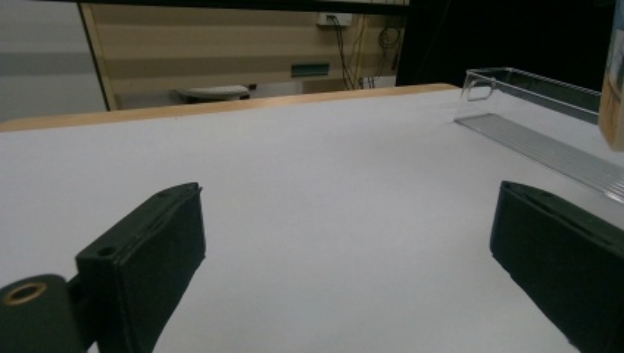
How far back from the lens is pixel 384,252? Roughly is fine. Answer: 9 inches
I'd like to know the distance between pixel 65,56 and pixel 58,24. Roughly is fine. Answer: 4 inches
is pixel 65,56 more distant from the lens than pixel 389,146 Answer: yes
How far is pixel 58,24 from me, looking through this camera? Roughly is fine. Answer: 42 inches
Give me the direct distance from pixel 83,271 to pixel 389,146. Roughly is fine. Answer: 14 inches
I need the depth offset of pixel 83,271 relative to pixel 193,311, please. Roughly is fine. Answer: -5 inches
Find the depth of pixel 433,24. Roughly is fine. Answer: 55 inches
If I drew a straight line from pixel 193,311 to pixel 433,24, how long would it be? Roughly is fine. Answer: 61 inches
